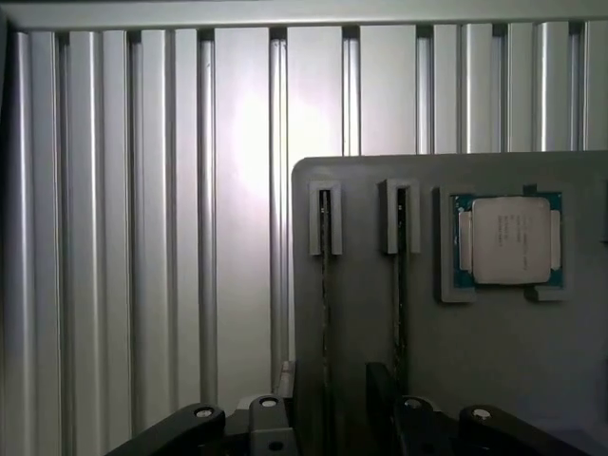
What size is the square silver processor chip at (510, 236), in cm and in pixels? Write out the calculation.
Actual size ≈ 4.2 cm
Endpoints: (510, 196), (512, 284)
Size in pixels = sqrt((512 - 510)^2 + (284 - 196)^2) = 88 px
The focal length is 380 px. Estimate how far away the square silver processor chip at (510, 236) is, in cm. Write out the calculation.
Distance from the camera = focal length * actual size / size in pixels = 380 * 4.2 / 88 = 18.1 cm
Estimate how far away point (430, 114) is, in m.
0.201
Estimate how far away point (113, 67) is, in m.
0.205
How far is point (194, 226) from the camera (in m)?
0.205
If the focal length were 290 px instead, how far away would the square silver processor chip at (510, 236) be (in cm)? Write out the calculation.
Distance from the camera = focal length * actual size / size in pixels = 290 * 4.2 / 88 = 13.8 cm
